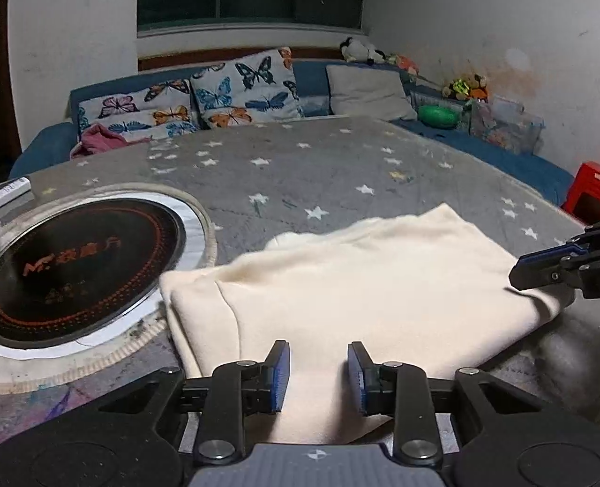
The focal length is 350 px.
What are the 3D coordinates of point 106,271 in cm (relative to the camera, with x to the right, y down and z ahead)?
(-16.6, 2.1, 26.5)

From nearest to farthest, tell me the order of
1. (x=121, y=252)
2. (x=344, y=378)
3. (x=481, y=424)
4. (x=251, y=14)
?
(x=481, y=424) → (x=344, y=378) → (x=121, y=252) → (x=251, y=14)

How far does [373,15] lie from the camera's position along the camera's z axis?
259.0cm

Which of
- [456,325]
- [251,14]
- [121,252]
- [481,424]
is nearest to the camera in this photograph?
[481,424]

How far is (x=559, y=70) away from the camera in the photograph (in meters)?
1.41

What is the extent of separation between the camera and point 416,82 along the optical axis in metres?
2.33

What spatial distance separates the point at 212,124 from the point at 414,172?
1.48m

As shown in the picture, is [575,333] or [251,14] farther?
[251,14]

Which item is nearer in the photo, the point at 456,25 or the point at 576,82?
the point at 576,82

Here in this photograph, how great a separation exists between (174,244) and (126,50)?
1.85 m

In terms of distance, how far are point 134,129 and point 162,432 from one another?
1.70 metres

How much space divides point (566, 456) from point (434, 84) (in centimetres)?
272.0

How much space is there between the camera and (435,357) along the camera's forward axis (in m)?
0.16

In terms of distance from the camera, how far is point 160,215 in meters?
0.34

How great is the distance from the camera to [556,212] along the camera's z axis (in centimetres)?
38.7

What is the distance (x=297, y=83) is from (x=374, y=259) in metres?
1.98

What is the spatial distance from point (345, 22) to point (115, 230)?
3.15 meters

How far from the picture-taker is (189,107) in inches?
66.18

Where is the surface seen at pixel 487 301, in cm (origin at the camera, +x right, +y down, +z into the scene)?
(12.1, 3.7, 19.9)

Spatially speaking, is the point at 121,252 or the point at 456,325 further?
the point at 121,252

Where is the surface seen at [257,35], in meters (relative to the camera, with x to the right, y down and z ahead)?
(-0.327, -1.532, 2.217)

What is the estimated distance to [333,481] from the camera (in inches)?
1.90

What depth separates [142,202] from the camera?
14.52 inches
